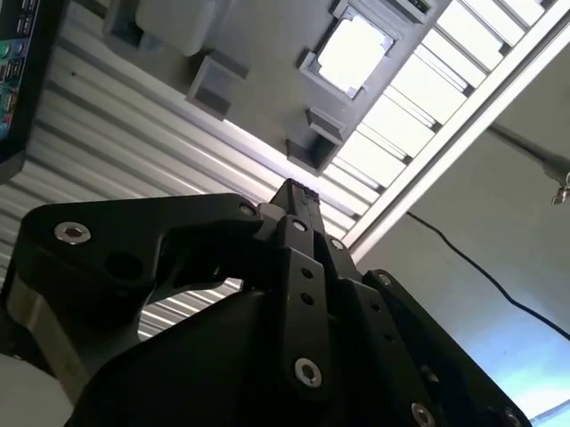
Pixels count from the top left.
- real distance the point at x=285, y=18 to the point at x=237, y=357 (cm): 27.5
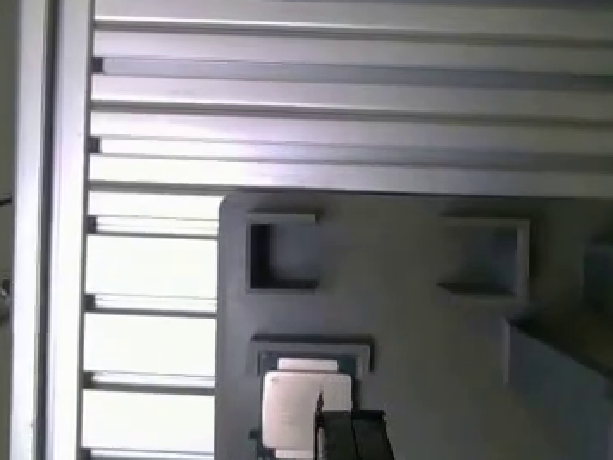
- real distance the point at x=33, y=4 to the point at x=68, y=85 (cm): 4.3
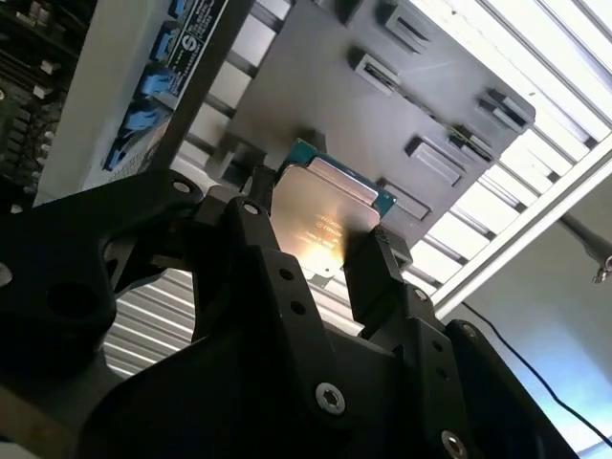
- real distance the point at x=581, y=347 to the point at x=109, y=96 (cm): 212.9
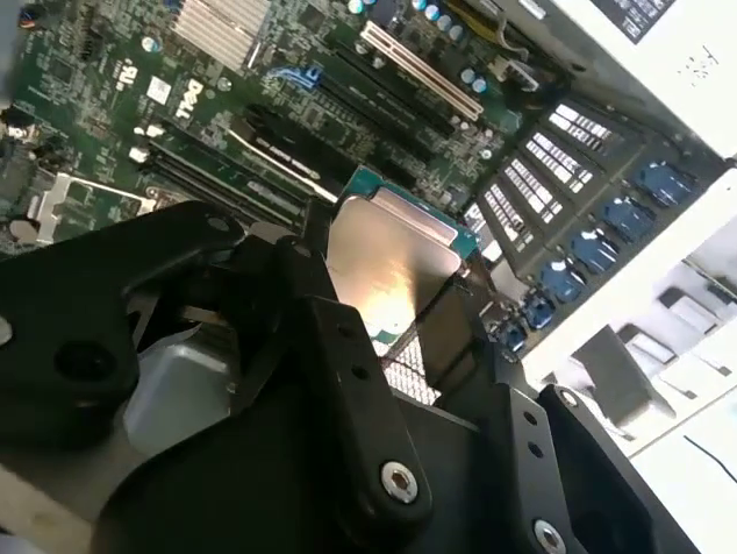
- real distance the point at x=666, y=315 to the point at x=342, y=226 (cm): 38.5
